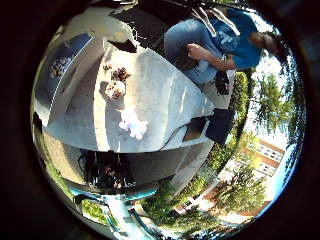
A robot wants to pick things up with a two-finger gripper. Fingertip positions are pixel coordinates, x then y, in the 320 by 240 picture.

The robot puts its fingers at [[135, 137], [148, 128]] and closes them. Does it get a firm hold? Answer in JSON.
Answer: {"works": false, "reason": "slips"}

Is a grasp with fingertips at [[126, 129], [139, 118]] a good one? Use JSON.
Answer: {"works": true}

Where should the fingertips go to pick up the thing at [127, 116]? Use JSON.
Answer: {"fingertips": [[123, 130], [139, 118]]}

